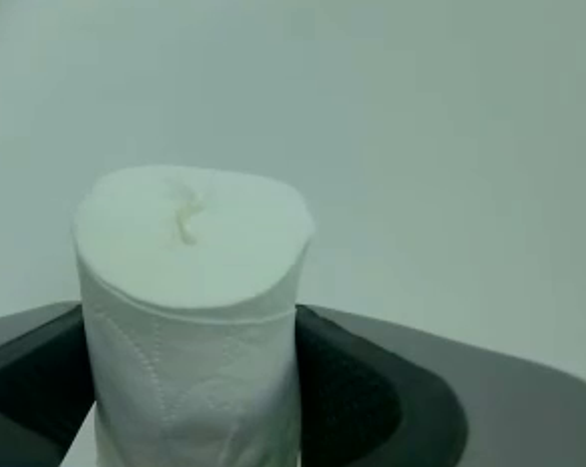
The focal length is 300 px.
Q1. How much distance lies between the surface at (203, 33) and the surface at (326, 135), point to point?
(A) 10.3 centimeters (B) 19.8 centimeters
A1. B

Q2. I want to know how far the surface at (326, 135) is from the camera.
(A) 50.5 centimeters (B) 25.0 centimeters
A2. B

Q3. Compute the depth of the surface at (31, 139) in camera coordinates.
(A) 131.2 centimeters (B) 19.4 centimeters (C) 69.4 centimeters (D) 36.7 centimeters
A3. D

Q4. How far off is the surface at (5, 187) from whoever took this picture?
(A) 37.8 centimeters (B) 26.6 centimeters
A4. A

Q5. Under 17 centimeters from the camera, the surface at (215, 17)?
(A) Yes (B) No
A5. B

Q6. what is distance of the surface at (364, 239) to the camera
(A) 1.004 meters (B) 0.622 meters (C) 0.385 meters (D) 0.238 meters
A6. D

